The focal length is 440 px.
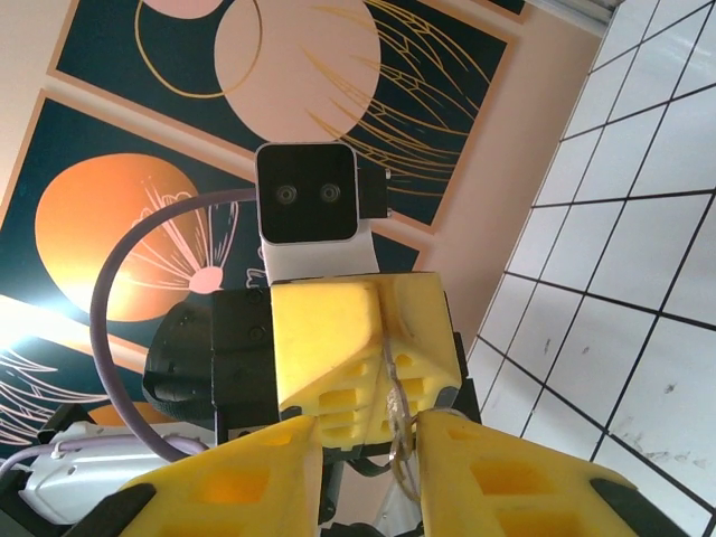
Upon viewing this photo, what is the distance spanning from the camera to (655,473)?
0.947 feet

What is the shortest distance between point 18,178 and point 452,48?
68.3cm

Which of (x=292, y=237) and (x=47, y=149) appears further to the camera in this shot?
(x=47, y=149)

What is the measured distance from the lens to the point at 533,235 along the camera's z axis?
1.945ft

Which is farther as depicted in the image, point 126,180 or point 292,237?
point 126,180

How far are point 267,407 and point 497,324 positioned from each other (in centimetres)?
48.1

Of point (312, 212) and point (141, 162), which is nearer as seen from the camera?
point (312, 212)

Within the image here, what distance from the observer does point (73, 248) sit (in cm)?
67.4

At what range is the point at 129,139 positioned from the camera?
2.165 ft

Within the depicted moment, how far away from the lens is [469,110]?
0.682 metres

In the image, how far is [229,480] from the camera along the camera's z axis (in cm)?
7.1

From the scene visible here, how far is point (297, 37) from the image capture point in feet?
2.160

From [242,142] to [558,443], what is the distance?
573mm

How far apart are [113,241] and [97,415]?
0.288m

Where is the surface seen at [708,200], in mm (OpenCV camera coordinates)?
(266, -55, 331)

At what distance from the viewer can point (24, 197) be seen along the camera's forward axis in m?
0.658

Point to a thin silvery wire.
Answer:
[394,401]

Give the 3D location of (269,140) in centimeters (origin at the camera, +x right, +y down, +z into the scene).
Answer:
(-13.5, -20.3, 67.4)
